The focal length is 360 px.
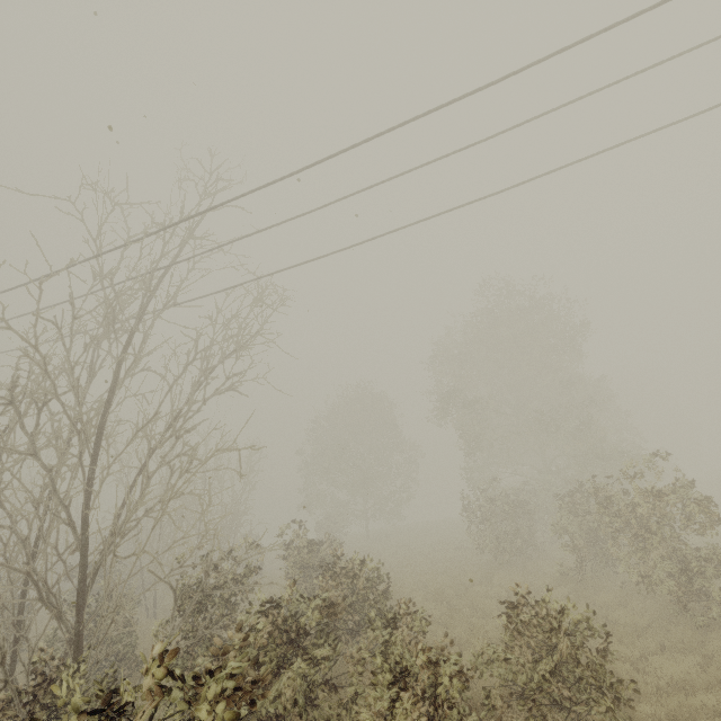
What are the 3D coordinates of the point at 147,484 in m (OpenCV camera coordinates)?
(-4.99, 2.91, 8.43)

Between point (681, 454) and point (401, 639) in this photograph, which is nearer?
point (401, 639)

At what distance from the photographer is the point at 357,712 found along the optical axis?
6.07 meters

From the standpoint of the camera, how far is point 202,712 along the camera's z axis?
3295mm

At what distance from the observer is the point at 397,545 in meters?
28.3

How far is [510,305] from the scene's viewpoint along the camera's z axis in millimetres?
25188

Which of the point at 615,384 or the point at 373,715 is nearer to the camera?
the point at 373,715

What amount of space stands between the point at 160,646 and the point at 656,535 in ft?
39.0

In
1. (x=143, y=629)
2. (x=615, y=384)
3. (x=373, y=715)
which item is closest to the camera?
(x=373, y=715)

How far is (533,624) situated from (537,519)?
1880 cm

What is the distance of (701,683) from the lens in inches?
263

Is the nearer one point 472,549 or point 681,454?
point 472,549

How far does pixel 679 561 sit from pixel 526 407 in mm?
18004

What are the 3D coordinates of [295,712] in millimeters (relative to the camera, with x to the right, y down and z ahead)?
(-1038, 5642, 5777)

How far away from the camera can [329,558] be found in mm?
15344

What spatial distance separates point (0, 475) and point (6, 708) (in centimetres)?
389

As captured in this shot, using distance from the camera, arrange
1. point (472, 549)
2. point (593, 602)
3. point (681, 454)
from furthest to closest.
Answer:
point (681, 454) > point (472, 549) > point (593, 602)

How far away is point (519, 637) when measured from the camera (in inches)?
237

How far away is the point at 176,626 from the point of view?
7023mm

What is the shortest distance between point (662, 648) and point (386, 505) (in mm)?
26137

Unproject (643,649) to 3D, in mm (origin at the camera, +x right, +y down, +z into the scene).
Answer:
(6570, 6701, 8359)

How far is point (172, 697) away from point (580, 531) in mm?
15399
